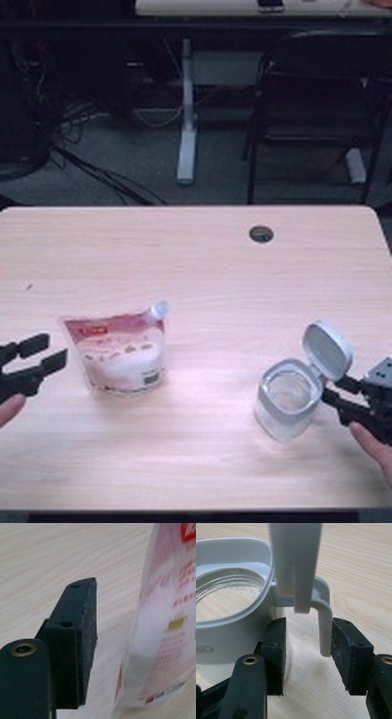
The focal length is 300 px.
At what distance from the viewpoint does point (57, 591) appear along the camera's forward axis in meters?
0.327

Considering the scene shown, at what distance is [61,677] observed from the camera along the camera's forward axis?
0.274 ft

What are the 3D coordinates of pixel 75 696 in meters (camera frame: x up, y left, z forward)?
(-0.021, 0.006, 0.086)

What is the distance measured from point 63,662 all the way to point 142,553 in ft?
1.069

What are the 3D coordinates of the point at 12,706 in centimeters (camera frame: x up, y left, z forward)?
(-1.6, 1.6, 5.8)

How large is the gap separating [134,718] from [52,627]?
0.595 ft

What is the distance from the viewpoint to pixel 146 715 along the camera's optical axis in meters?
0.240

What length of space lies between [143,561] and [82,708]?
0.208 metres

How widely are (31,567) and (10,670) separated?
11.75 inches

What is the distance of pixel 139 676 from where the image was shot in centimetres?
18.1

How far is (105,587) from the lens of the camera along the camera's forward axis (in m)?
0.337

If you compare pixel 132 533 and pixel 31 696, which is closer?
pixel 31 696

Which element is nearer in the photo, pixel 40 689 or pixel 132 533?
pixel 40 689

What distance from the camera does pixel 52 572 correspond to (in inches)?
13.63

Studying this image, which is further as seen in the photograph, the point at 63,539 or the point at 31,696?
the point at 63,539

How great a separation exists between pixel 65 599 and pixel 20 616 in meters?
0.217

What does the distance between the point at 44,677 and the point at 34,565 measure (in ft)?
0.997

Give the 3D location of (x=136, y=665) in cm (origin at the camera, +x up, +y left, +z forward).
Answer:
(-2.5, -2.3, 17.0)

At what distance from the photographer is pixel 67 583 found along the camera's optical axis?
0.336 m

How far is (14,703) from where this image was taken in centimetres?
5.8

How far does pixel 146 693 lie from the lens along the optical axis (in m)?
0.208
